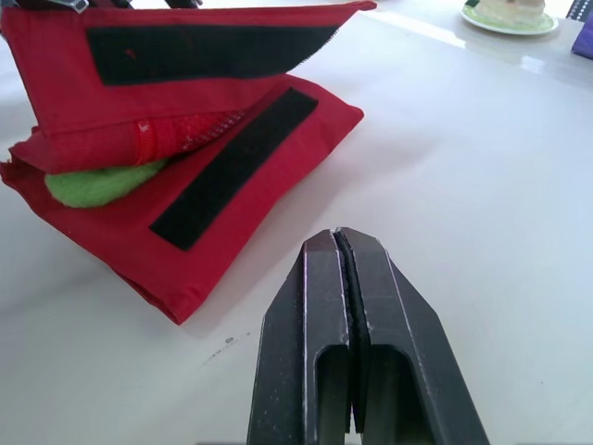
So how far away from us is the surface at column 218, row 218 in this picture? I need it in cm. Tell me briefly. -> I'd estimate 18.9 cm.
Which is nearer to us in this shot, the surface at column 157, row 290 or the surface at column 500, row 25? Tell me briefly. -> The surface at column 157, row 290 is nearer.
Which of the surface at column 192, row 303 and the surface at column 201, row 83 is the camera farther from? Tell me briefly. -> That's the surface at column 201, row 83.
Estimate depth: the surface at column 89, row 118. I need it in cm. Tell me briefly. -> 17.3 cm.
